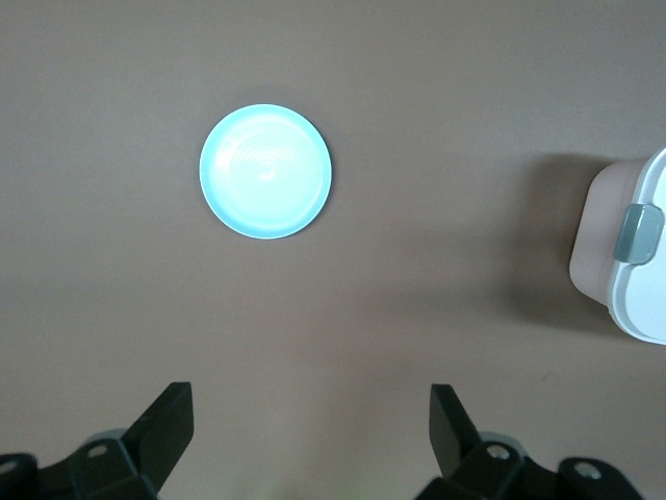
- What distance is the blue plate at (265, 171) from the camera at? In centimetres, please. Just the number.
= 57.4
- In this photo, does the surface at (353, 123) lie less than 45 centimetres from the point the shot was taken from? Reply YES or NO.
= NO
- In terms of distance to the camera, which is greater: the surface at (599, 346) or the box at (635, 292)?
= surface at (599, 346)
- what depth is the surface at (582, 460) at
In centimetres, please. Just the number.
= 10.1
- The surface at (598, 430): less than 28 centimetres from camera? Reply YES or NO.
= NO
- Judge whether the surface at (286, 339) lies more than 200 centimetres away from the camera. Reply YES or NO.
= NO
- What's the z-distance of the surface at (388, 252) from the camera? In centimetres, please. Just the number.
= 59.7
